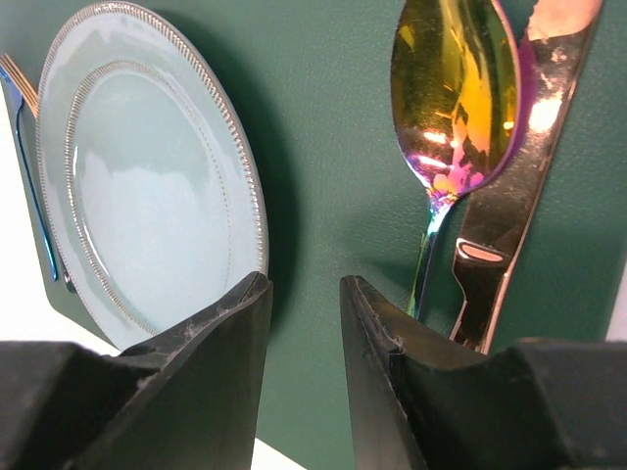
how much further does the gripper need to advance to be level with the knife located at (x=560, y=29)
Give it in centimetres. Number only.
3.0
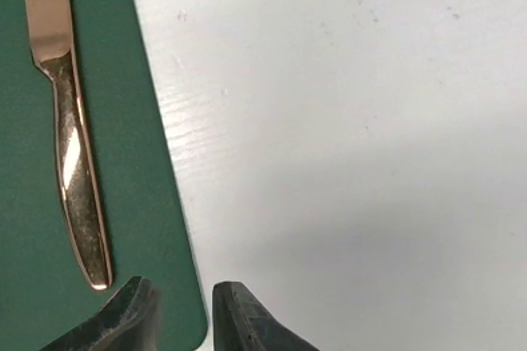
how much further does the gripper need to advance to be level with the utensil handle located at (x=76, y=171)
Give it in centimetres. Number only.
8.3
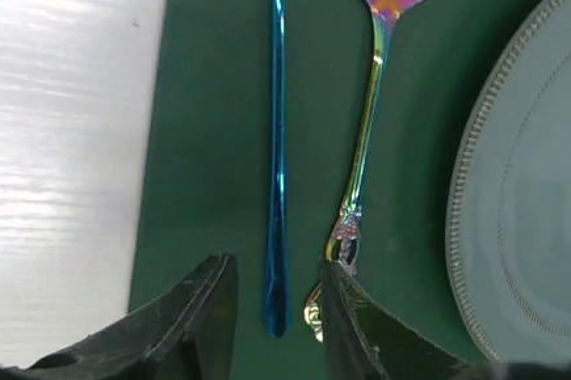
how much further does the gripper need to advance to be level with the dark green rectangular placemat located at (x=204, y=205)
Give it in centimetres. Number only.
4.4
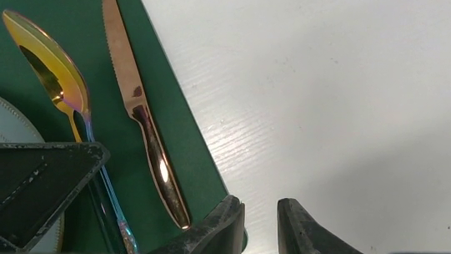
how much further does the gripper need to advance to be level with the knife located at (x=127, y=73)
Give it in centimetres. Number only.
14.9
